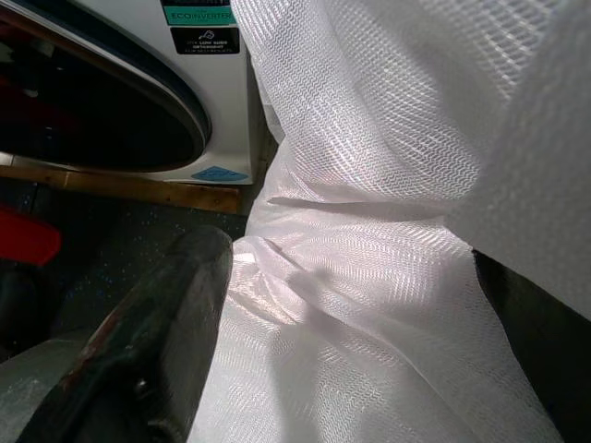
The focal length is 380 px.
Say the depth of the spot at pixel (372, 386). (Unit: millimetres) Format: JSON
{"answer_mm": 117}
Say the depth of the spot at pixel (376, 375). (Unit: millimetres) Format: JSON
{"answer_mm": 118}
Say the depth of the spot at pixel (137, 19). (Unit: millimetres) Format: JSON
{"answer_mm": 266}
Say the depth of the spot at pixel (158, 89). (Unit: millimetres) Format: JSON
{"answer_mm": 314}
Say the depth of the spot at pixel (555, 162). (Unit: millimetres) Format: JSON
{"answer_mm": 60}
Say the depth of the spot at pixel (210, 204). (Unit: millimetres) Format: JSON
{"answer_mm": 766}
